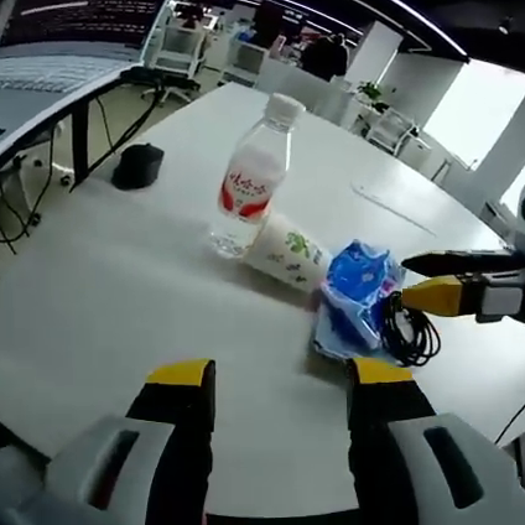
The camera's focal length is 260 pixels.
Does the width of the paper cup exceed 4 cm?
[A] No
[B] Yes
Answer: B
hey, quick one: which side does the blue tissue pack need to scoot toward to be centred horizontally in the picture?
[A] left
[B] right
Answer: A
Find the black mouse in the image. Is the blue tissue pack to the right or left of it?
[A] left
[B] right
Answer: B
